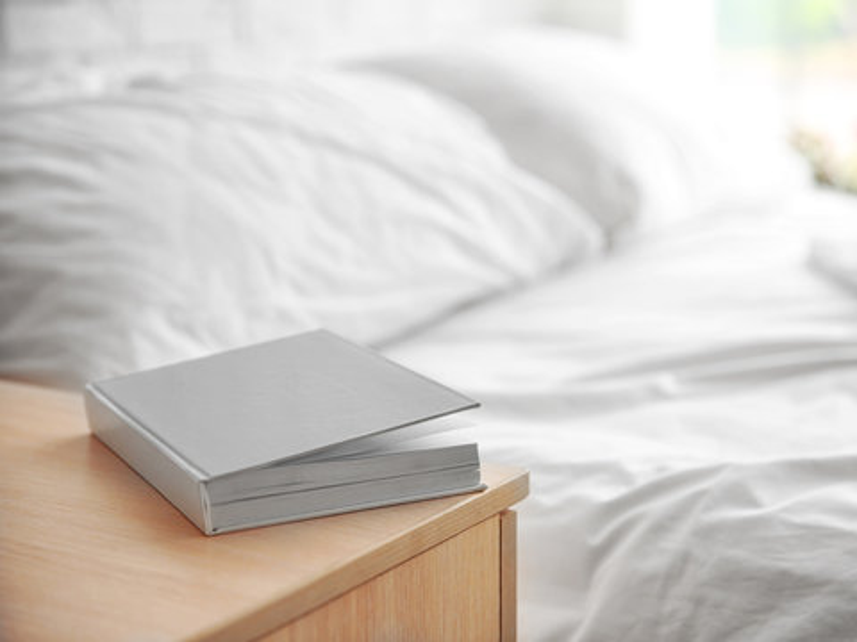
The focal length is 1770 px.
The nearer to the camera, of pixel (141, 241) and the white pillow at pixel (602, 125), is pixel (141, 241).
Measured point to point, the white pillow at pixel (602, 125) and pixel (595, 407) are 0.67 metres apart.
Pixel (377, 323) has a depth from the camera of 1.68 metres.
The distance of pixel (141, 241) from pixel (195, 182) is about 0.10 metres.
